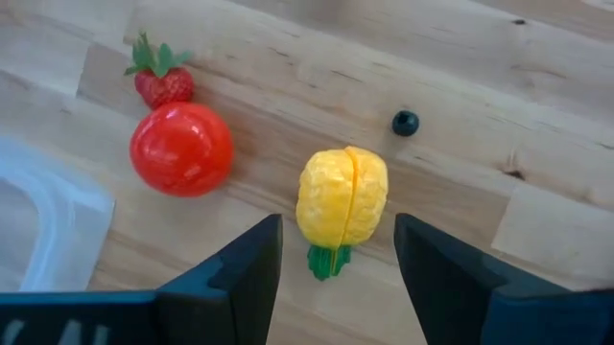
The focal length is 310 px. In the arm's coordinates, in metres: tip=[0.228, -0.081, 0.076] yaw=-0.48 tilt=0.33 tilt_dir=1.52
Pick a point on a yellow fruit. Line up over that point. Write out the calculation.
Yellow fruit: at (342, 197)
Going straight down, the gripper lands at: (347, 204)
Offset right in the image ~ -0.002 m
Offset up in the image ~ 0.004 m
Image right, in the arm's axes = (cos(yaw), sin(yaw)) = (cos(-0.48), sin(-0.48)) = (0.887, -0.462)
Image up, in the arm's axes = (-sin(yaw), cos(yaw)) = (0.462, 0.887)
Move = offset right * image right + offset up * image up = -0.002 * (0.887, -0.462) + 0.004 * (0.462, 0.887) = (0.000, 0.004) m
Goal = tip + move = (0.228, -0.081) + (0.000, 0.004) = (0.228, -0.077) m
Distance to move = sqrt(0.000**2 + 0.004**2) = 0.004 m
Lined up to begin with (within 0.02 m)? 0.004 < 0.02, so yes
